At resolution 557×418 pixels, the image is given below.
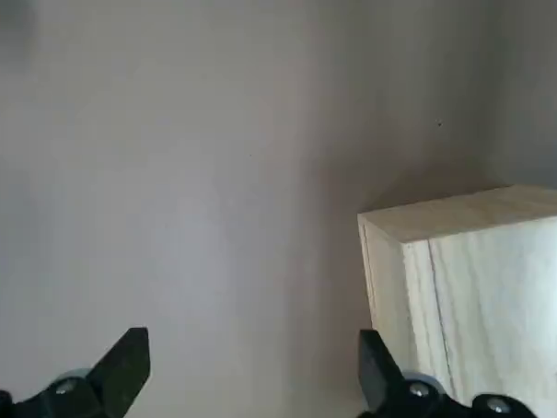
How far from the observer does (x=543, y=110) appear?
0.56 m

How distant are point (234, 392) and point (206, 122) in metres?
0.46

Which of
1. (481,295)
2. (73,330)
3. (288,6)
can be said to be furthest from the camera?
(73,330)

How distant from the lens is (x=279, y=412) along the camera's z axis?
0.62m

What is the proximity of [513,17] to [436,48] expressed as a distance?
0.12 m

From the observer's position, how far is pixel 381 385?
0.11 m

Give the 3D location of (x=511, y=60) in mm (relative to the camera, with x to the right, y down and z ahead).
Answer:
(355, -227, 550)

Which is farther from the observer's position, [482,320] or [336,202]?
[336,202]

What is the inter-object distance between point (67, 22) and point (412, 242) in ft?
1.90

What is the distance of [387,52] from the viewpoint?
0.55 meters

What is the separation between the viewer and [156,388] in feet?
2.01

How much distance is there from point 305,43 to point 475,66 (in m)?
0.26

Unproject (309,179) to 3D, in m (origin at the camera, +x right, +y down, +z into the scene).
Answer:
(0.049, -0.046, 0.570)

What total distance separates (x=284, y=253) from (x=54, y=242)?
0.38 m

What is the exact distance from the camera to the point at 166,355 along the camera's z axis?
605 mm

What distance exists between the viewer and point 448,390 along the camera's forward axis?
15.09 inches

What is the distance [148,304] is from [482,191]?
577 millimetres

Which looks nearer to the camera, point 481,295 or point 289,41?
point 481,295

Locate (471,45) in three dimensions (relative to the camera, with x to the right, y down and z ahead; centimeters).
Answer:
(29.3, -24.8, 54.7)

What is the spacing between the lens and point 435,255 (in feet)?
1.21

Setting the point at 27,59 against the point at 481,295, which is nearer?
the point at 481,295

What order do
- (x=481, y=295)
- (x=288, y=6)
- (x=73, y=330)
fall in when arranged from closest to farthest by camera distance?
1. (x=481, y=295)
2. (x=288, y=6)
3. (x=73, y=330)

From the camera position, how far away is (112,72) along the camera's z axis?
0.55 metres
